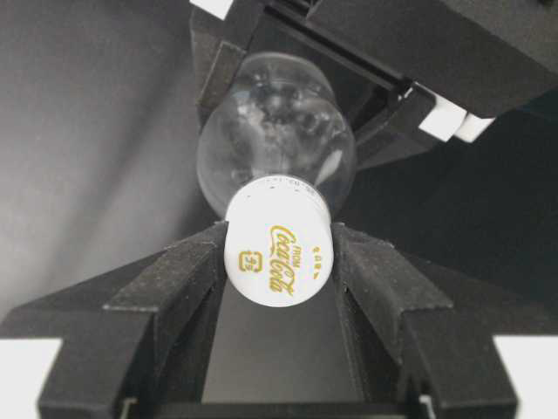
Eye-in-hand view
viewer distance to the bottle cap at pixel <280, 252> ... 14.9 cm
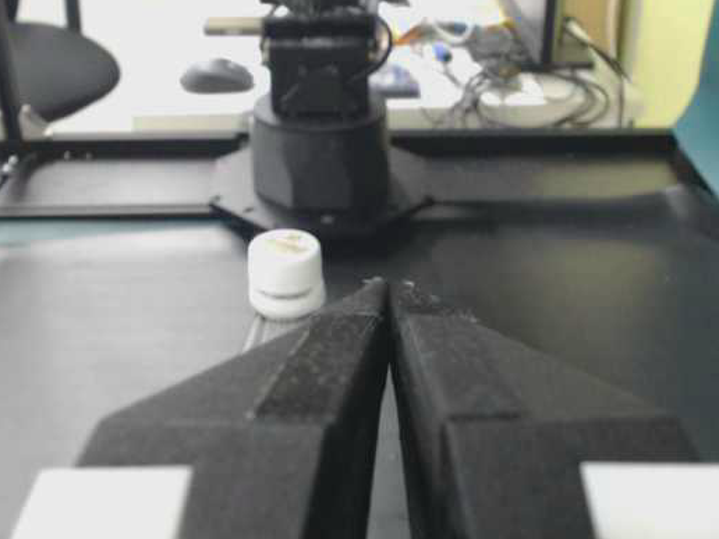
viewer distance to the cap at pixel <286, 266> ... 37.8 cm
